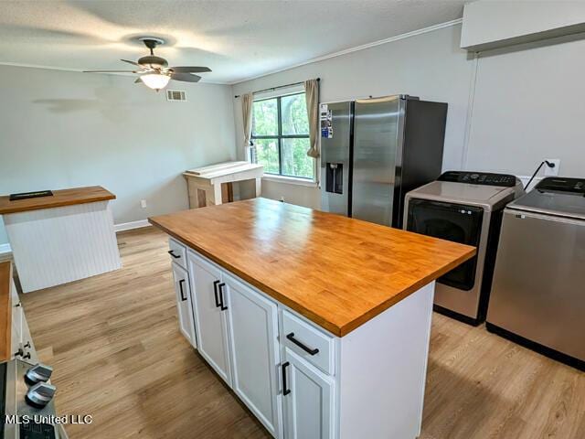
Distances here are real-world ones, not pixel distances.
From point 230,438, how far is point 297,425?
0.55 meters

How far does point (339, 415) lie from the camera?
1033 mm

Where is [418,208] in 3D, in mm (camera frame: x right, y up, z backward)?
(996, 83, -2512)

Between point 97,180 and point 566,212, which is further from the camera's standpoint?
point 97,180

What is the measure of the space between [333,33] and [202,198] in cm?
329

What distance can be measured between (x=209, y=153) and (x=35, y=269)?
3.30 m

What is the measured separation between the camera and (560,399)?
173cm

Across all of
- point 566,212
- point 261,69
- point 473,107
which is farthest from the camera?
point 261,69

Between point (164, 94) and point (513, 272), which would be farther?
point (164, 94)

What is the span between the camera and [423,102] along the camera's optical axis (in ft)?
8.86

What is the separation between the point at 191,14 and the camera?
243 centimetres

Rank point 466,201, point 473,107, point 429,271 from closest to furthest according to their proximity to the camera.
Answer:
point 429,271
point 466,201
point 473,107

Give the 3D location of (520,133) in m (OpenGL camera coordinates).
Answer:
(1.83, 0.69, -2.55)

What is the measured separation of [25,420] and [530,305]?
8.33 feet

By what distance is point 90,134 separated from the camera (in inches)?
179

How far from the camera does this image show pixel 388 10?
2.49 meters

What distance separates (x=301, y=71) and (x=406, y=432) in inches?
164

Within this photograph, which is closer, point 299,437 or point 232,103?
point 299,437

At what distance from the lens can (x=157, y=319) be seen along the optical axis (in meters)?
2.60

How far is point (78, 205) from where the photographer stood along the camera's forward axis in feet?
10.4

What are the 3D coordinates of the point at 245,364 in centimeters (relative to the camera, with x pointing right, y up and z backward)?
(-22, -69, -150)

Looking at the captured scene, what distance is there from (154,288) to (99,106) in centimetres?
303

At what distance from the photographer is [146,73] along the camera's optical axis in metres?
2.78
